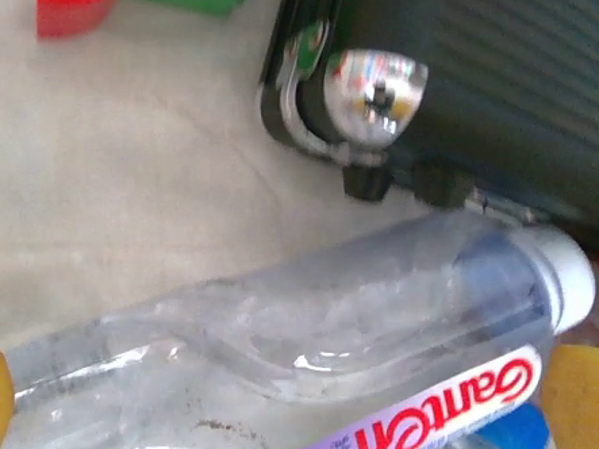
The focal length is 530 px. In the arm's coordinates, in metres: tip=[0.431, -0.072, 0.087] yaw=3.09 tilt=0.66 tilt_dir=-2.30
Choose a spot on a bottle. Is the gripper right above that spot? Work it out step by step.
Bottle: at (231, 387)
Going straight down, the gripper lands at: (182, 315)
Error right in the image ~ 0.004 m
Error up in the image ~ -0.012 m
Image right, in the arm's axes = (cos(yaw), sin(yaw)) = (cos(3.09), sin(3.09)) = (-0.999, 0.052)
Image up, in the arm's axes = (-sin(yaw), cos(yaw)) = (-0.052, -0.999)
Move = error right * image right + error up * image up = 0.004 * (-0.999, 0.052) + (-0.012) * (-0.052, -0.999) = (-0.003, 0.012) m
New position = tip + move = (0.431, -0.072) + (-0.003, 0.012) = (0.428, -0.060) m
Distance to move = sqrt((-0.003)**2 + 0.012**2) = 0.012 m
Lined up (within 0.02 m)? 0.012 < 0.02, so yes
